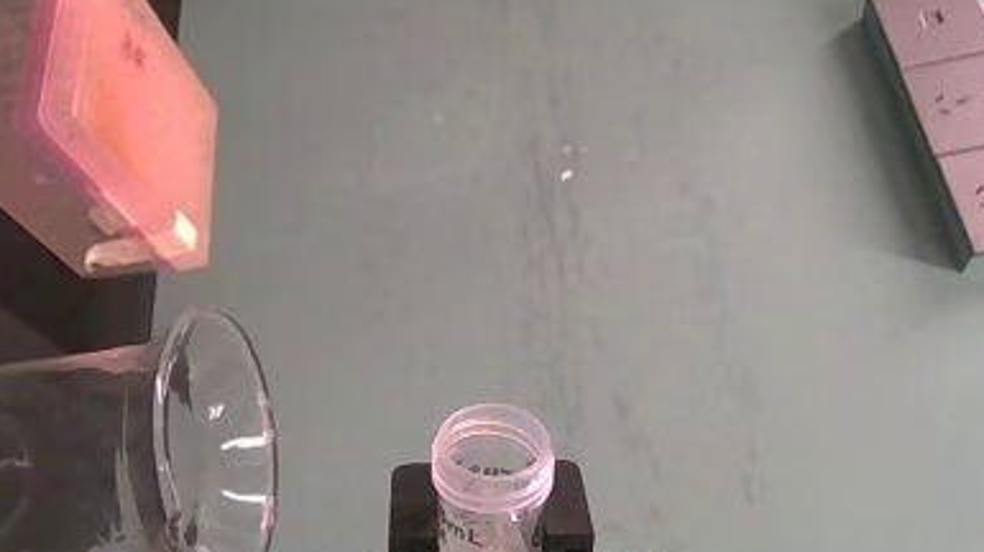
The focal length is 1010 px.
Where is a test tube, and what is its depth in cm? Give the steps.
Pixel: (492, 448)
Endpoints: (440, 550), (538, 550)
Size in the image = 538 − 440 = 98 px
Real size ≈ 1.4 cm
Depth = focal length × real size ÷ size in the image = 1010 × 1.4 ÷ 98 = 14.4 cm
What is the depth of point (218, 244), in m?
0.909
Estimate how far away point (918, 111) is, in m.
0.807
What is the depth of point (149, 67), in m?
0.392
